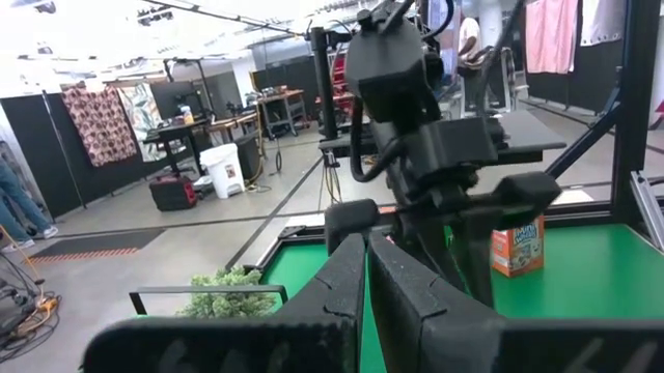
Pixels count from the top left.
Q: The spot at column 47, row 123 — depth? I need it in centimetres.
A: 446 centimetres.
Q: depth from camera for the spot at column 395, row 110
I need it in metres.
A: 0.27 metres.
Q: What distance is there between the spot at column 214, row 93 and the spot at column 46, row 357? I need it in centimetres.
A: 407 centimetres.
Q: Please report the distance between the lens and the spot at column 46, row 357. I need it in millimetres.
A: 1944 millimetres.
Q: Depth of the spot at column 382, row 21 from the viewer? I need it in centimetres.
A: 26 centimetres.
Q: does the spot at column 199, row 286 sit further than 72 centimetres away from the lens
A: No.
